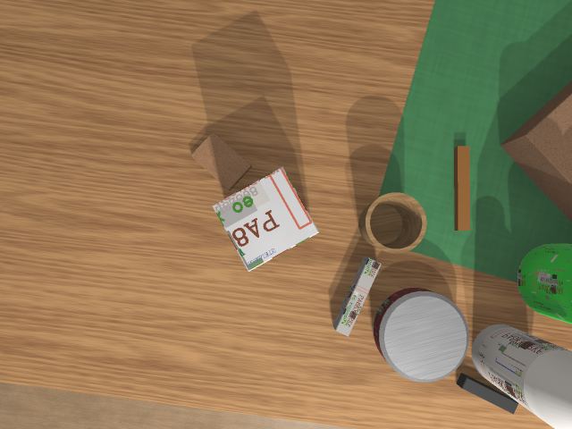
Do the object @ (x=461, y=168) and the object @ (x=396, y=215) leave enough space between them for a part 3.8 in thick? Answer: No
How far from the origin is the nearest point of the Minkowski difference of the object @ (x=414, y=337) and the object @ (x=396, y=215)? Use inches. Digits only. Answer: 1.7
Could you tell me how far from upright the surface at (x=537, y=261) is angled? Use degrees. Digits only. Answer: 0
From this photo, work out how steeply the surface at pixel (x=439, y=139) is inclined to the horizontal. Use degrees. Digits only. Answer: 0
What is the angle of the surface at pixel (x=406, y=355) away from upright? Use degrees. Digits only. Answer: 90
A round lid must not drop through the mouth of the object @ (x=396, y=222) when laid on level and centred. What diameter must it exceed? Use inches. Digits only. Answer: 1.8
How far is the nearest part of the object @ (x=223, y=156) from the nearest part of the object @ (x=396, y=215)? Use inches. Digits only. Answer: 4.8
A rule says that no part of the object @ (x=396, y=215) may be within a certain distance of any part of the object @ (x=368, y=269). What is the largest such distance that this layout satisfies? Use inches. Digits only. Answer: 0.5
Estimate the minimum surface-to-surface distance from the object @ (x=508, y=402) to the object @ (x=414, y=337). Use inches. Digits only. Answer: 0.8
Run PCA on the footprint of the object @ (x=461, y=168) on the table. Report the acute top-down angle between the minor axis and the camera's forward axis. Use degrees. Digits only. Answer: 89
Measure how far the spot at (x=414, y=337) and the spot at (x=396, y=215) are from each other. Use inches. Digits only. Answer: 4.7
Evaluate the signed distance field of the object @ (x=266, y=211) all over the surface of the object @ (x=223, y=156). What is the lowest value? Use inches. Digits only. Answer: 0.7
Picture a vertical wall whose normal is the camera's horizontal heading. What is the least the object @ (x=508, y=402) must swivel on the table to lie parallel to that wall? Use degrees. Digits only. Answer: 27
